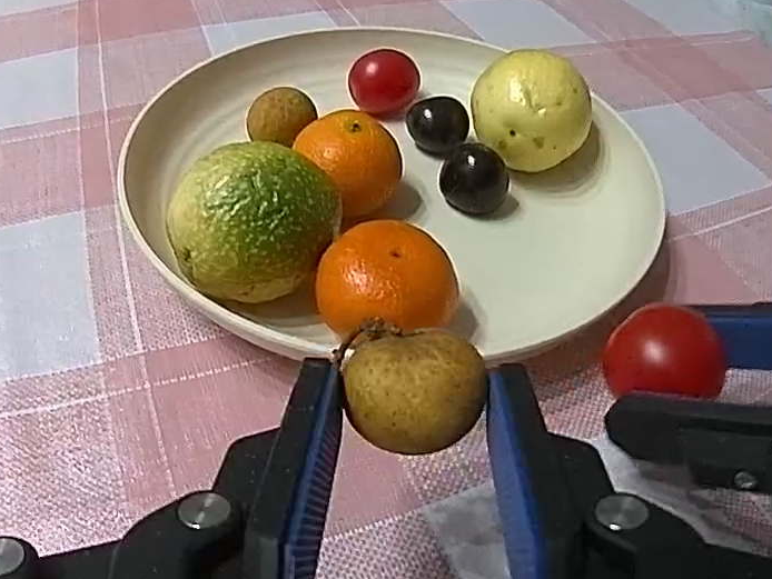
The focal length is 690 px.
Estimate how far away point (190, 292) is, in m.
0.176
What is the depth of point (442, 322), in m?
0.189
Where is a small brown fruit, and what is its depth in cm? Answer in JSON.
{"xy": [416, 391], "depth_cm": 11.5}
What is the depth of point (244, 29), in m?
0.368
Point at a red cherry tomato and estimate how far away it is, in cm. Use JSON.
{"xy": [663, 351], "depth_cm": 15.1}
